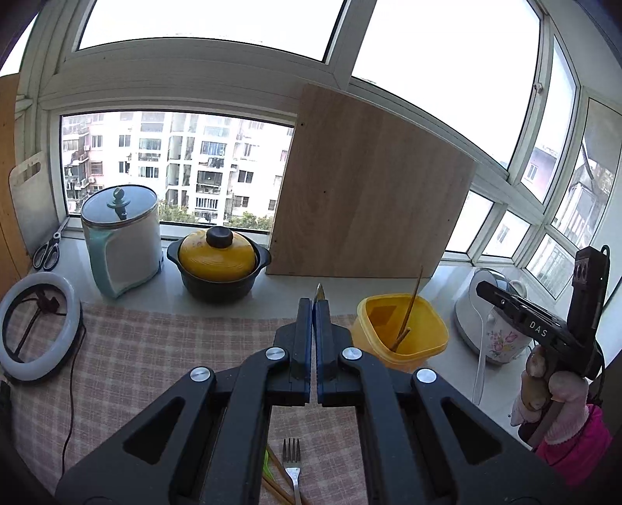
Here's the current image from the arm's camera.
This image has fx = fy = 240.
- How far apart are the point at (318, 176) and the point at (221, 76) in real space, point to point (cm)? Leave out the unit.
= 28.1
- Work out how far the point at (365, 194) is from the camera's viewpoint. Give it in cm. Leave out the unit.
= 51.4
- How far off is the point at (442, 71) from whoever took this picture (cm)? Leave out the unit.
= 48.3
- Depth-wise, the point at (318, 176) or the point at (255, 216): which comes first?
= point at (318, 176)
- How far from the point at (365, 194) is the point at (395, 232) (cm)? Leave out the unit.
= 15.0
